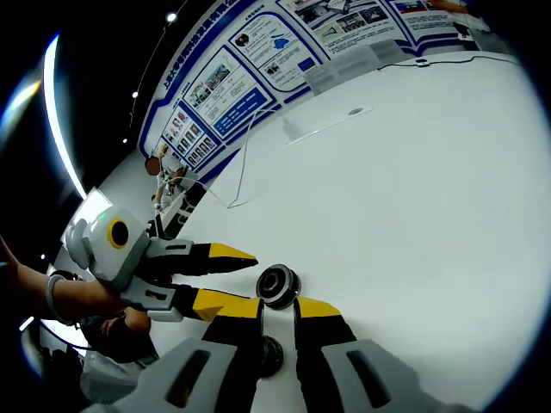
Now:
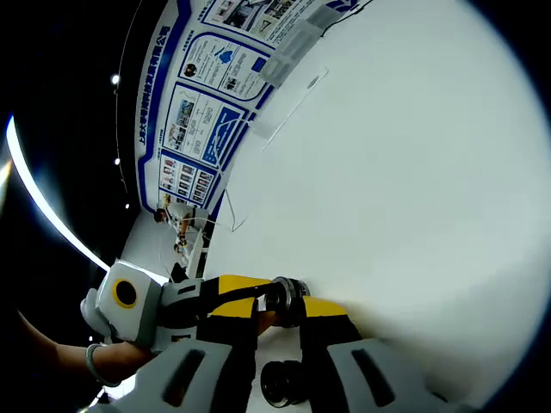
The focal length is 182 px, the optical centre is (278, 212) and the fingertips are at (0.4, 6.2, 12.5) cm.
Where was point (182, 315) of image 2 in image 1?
[164, 271]
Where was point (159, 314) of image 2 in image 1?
[141, 262]
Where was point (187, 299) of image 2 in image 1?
[174, 255]
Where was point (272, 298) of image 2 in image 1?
[269, 281]
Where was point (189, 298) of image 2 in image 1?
[177, 254]
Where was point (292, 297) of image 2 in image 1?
[289, 287]
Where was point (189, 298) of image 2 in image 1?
[177, 255]
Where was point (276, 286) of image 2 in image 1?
[276, 271]
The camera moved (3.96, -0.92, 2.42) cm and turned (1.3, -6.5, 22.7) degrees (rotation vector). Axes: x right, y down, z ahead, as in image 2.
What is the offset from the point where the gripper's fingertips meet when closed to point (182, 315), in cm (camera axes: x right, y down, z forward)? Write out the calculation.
Match in image 1: (164, 271)
Lens distortion: too large to triangulate
Depth by eye: about 14.6 cm
Right of the camera: about -9.8 cm
Down from the camera: about 10.5 cm
From the fingertips = (right, down, depth) - fingertips = (-9.8, 10.5, 14.6) - (0.4, 6.2, 12.5) = (-10.2, 4.3, 2.1) cm
Would the fingertips close on that exact spot? no
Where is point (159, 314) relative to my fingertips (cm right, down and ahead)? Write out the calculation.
Match in image 1: (141, 262)
Lens distortion: too large to triangulate
Depth by eye: about 13.4 cm
Right of the camera: about -12.1 cm
Down from the camera: about 10.3 cm
From the fingertips = (right, down, depth) - fingertips = (-12.1, 10.3, 13.4) - (0.4, 6.2, 12.5) = (-12.5, 4.1, 0.9) cm
Would the fingertips close on that exact spot? no
